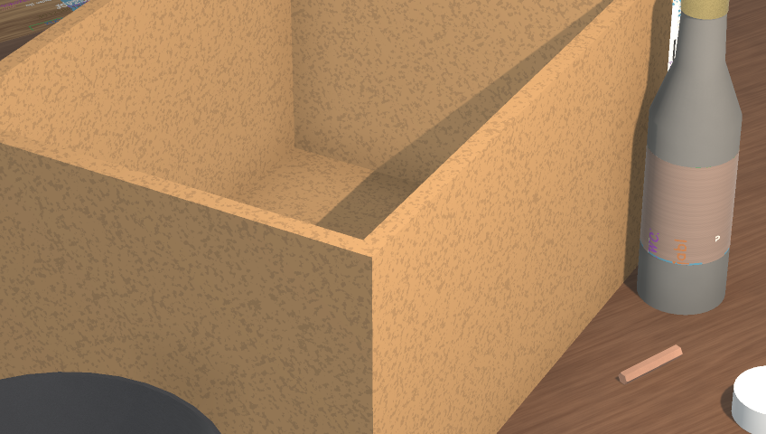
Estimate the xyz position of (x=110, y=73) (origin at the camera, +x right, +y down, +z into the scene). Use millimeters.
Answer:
(-174, -91, 1434)

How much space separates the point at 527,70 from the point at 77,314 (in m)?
0.400

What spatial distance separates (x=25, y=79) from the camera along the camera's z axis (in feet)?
4.437

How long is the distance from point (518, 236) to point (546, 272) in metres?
0.066

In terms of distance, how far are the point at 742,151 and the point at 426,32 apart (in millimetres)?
277

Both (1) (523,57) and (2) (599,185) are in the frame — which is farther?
(1) (523,57)

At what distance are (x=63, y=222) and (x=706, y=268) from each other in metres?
0.452

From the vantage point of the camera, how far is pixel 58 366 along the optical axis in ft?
4.368

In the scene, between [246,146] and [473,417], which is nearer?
[473,417]

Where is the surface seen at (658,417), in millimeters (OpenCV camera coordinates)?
(173, 126, 1409)

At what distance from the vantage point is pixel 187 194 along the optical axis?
1.216 m

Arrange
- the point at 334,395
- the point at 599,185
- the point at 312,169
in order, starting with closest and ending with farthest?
1. the point at 334,395
2. the point at 599,185
3. the point at 312,169

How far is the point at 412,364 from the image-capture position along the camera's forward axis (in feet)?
4.097

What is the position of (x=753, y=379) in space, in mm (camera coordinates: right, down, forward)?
(233, 102, 1412)

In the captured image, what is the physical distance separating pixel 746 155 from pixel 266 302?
0.578 metres

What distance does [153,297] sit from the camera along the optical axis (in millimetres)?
1262

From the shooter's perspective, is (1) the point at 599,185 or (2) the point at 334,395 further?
(1) the point at 599,185

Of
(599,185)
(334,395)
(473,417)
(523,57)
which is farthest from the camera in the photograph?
(523,57)

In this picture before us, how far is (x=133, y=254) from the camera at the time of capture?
4.111ft

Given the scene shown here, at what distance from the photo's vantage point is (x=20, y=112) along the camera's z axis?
4.450 ft

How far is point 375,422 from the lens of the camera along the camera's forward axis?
1.224m

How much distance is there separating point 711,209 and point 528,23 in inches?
7.15

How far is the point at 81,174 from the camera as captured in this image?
4.077 feet
